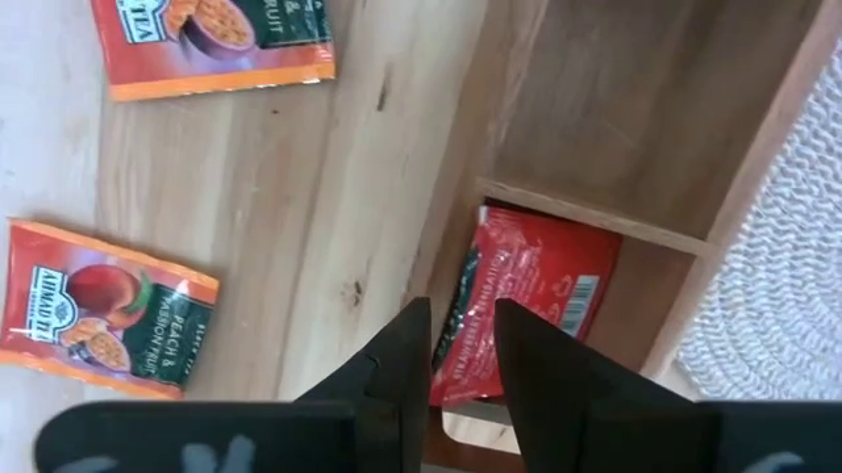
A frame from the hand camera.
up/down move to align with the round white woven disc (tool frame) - down: 0.049 m
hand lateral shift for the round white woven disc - right: 0.132 m
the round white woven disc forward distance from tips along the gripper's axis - 0.055 m
